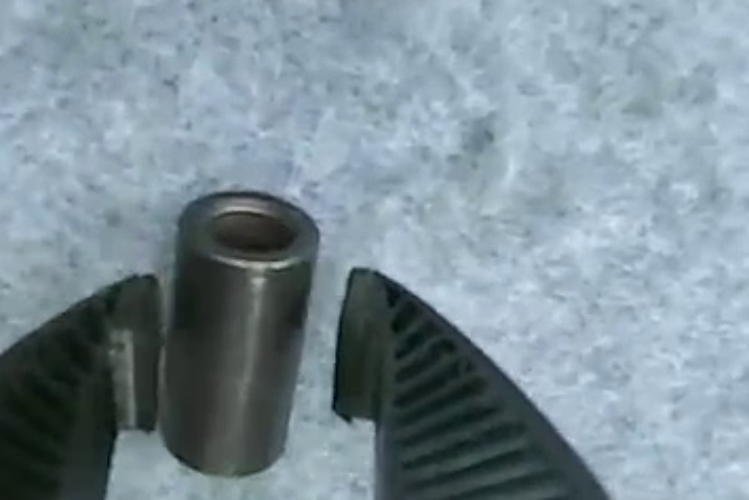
will need to grip the dark sleeve seen at <241, 380>, how wide is it
Round it.
Answer: 2 cm
How long is the dark sleeve seen at <241, 380>, as best you can tell?
A. 2 cm B. 3 cm C. 13 cm D. 7 cm
Answer: B
Where along the depth axis is the dark sleeve seen at <241, 380>, counting from the camera?
A. 11 cm B. 6 cm C. 3 cm
Answer: A
